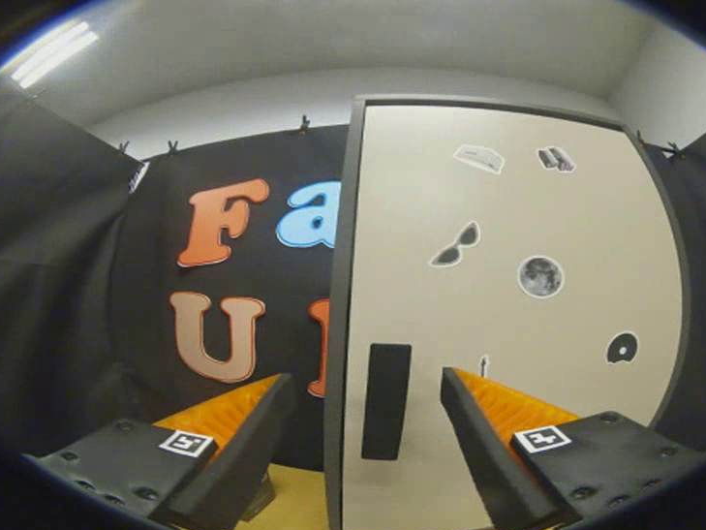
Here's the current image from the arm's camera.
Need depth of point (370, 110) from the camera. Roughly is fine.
0.32 meters

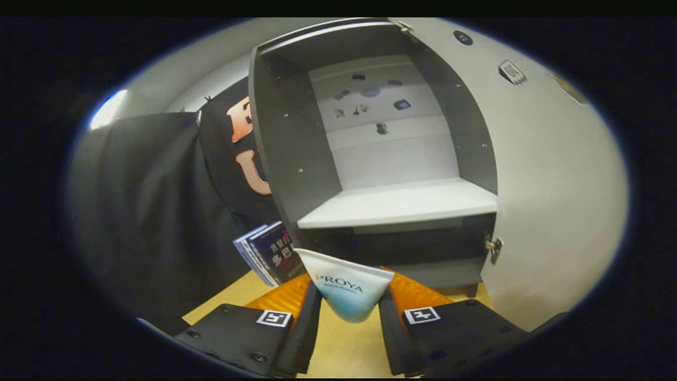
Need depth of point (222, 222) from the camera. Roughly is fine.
1.02 meters

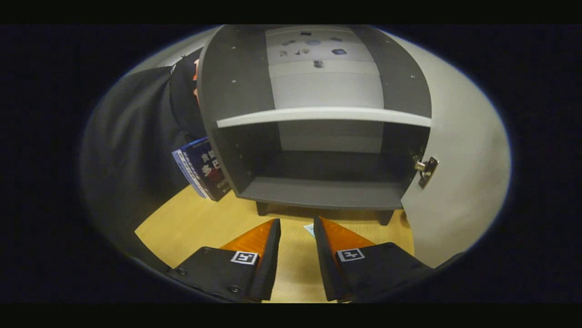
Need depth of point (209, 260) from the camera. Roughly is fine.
0.06 meters

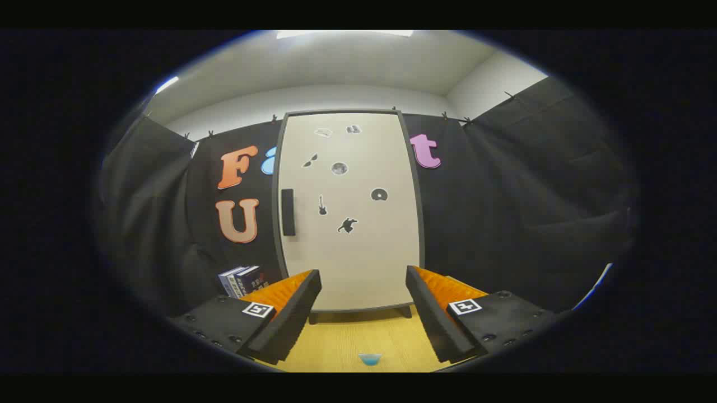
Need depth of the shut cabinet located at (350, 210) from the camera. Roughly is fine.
0.46 meters

